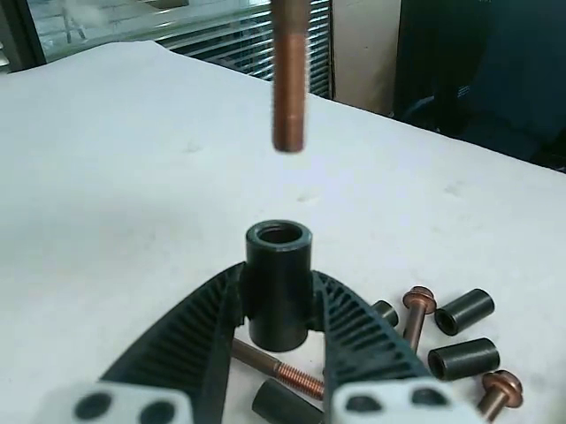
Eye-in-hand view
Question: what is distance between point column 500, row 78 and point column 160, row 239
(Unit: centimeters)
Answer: about 51.0 cm

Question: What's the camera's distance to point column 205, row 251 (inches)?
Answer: about 12.3 in

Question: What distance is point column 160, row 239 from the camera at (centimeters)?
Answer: about 32.2 cm

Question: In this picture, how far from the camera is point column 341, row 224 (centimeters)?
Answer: about 33.0 cm

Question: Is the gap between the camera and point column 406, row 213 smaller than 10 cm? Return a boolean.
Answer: false

